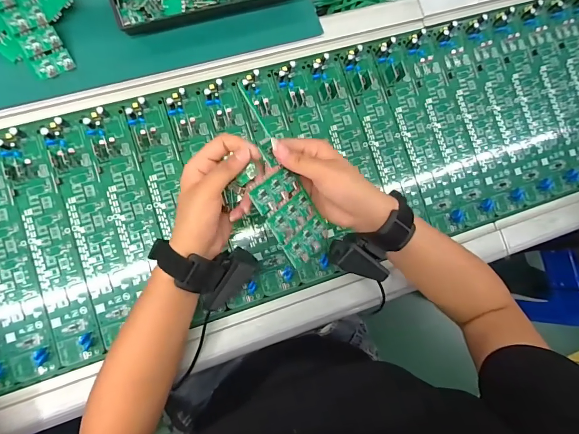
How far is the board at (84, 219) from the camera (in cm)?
41.6
